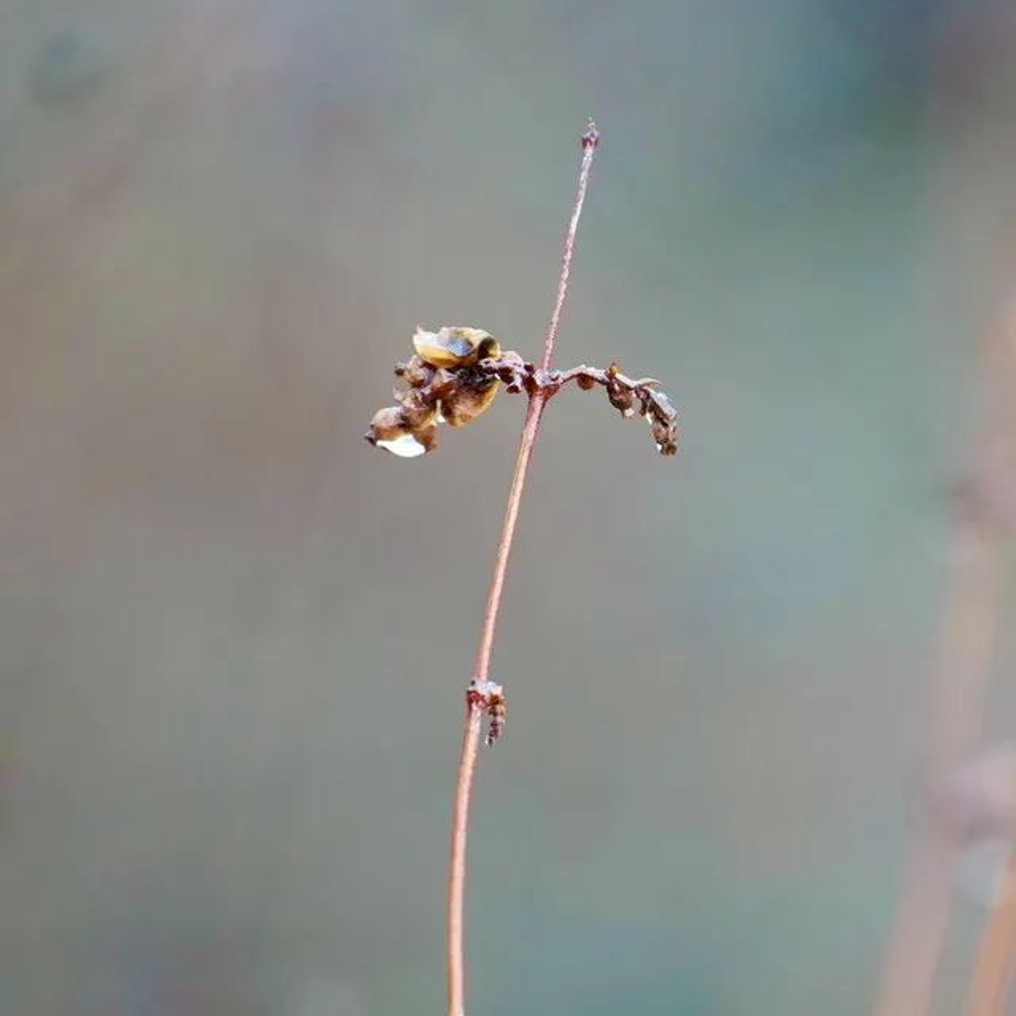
**Question:** Q: distance between the dried plant stalk top near (x=473, y=388) and the dried seed pod near (x=454, y=346), in centimeters? Reply in plain English.
**Answer:** Looks like 0.4cm.

**Question:** What depth would a depth sensor at the camera report for the dried plant stalk top near (x=473, y=388), in centimeters? Reply in plain English.
**Answer:** The dried plant stalk top near (x=473, y=388) sits about 13.0cm away.

**Question:** Depth reading at the dried seed pod near (x=454, y=346), in centimeters? Reply in plain English.
**Answer:** Roughly 12.9cm from the viewpoint.

